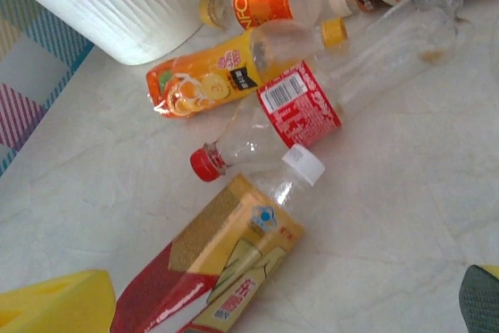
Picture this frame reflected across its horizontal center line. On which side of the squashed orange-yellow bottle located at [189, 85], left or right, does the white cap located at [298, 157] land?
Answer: right
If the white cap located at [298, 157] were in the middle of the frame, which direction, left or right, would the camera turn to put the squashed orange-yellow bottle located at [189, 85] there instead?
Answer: left
